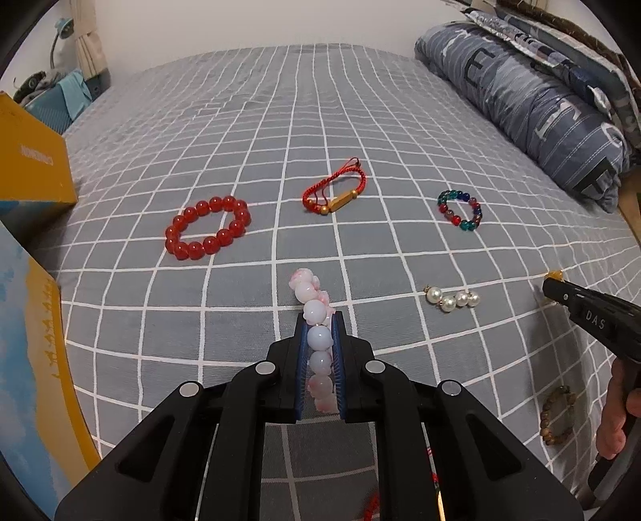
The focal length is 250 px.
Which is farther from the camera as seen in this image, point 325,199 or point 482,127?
point 482,127

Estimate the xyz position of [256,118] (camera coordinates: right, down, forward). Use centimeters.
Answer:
(-10.7, -24.9, 36.1)

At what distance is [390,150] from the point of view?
1.011 feet

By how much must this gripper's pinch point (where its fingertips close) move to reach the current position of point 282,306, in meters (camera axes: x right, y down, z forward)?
(-0.024, -0.006, 0.029)

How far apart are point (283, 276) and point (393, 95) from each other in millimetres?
588

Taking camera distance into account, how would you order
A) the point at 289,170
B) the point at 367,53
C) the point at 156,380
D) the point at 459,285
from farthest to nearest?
the point at 367,53 > the point at 289,170 > the point at 459,285 > the point at 156,380

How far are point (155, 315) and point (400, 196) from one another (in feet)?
0.81

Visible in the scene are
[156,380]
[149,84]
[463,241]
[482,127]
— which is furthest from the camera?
[149,84]

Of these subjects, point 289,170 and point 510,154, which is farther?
point 510,154

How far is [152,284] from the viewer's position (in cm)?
16.1

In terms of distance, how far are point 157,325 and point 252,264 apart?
3.36 inches

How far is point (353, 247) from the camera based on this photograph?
0.19 meters

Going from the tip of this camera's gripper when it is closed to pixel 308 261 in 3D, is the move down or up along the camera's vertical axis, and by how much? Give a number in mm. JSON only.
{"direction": "up", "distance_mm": 36}

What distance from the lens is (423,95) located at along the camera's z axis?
0.54 meters

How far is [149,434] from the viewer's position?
4.0 cm

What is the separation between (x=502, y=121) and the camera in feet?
1.51

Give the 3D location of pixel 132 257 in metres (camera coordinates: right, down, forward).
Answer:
(-0.167, -0.005, 0.174)

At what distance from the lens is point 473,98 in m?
0.55

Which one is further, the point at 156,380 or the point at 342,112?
the point at 342,112

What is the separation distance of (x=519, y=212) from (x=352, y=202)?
24.4 cm

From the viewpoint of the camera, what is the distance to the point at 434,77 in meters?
0.64

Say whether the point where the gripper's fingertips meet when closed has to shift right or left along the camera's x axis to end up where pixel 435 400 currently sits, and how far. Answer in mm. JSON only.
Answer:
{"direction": "right", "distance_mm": 36}

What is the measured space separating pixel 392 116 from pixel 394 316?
0.42 metres

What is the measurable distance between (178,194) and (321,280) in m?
0.18

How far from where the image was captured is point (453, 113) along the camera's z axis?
48.6cm

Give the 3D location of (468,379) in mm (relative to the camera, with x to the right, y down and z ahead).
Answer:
(104, 81, 134)

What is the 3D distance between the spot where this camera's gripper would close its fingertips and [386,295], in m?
0.06
